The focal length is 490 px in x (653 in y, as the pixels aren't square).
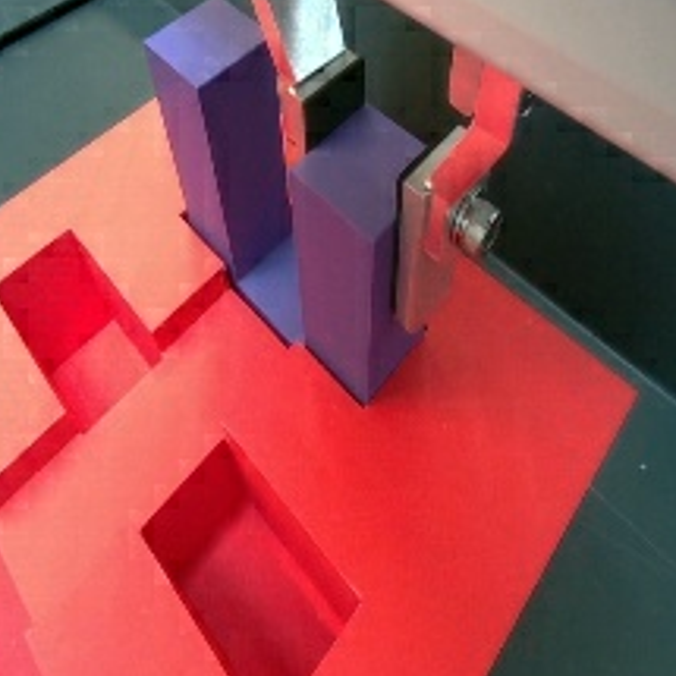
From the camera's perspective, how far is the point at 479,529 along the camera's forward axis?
0.138m

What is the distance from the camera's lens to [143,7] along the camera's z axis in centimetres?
40.0

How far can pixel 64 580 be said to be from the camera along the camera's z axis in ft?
0.480

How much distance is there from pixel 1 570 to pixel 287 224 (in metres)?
0.151

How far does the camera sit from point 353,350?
0.519 feet

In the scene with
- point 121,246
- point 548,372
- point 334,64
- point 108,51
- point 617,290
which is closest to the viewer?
point 334,64

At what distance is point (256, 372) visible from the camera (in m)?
0.178

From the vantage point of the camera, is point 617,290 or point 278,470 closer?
point 278,470

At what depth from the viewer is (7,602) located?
17.8 centimetres

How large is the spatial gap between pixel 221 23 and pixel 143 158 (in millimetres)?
71

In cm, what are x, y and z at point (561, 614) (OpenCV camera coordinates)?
(8.3, 7.7, 17.7)

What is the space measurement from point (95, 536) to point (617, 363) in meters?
0.222

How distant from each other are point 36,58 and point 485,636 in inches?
16.55

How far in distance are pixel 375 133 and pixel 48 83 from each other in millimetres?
317

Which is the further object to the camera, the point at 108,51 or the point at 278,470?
the point at 108,51

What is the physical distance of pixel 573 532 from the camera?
0.625 feet

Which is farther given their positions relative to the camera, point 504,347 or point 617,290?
point 617,290

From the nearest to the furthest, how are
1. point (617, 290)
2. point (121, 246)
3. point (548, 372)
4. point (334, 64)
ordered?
point (334, 64) → point (548, 372) → point (121, 246) → point (617, 290)

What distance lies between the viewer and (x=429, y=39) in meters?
0.237

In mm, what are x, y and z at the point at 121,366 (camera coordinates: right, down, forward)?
(-99, 10, 225)

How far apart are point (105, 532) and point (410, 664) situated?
0.321 ft

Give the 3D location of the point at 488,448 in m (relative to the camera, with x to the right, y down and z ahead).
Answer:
(0.047, 0.026, 0.150)

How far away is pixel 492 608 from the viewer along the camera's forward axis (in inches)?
5.03
